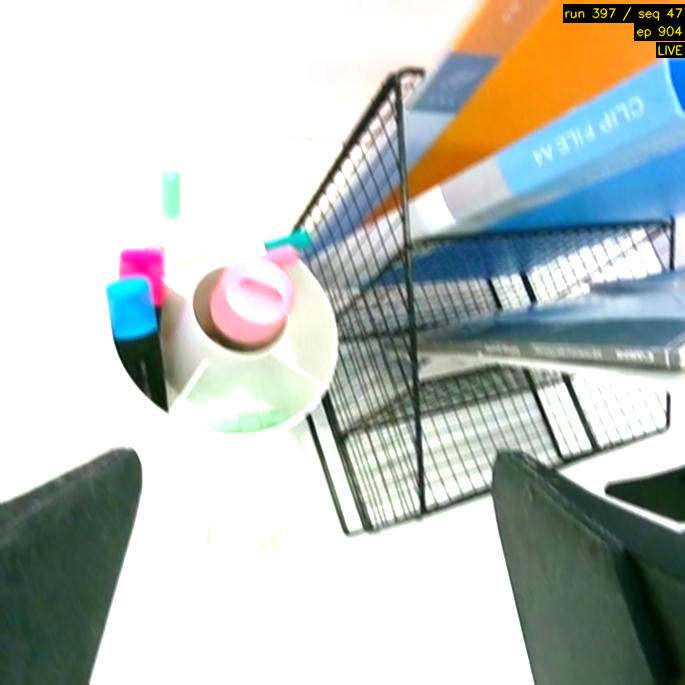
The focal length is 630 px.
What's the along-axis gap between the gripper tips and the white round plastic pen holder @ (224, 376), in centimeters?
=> 17.8 cm
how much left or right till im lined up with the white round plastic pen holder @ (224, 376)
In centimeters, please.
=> 6.8 cm left
